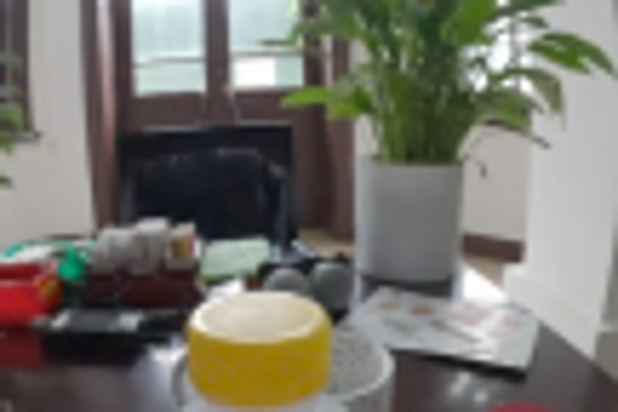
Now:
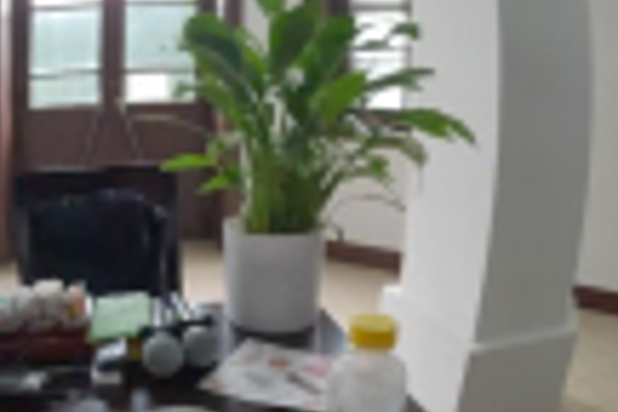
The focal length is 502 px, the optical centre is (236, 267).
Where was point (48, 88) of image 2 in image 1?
[152, 76]
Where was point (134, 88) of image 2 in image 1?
[241, 75]
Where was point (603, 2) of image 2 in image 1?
out of view
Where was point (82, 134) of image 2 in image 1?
[189, 121]
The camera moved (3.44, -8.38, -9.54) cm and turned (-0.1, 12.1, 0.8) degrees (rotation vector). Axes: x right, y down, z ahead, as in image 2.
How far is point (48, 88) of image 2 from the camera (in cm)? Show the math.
Match in image 1: (152, 76)
Lens distortion: too large to triangulate
Depth by eye ≈ 348.6 cm
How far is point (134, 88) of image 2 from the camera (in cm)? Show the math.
Match in image 1: (241, 75)
Lens distortion: too large to triangulate
Depth by eye ≈ 358.9 cm
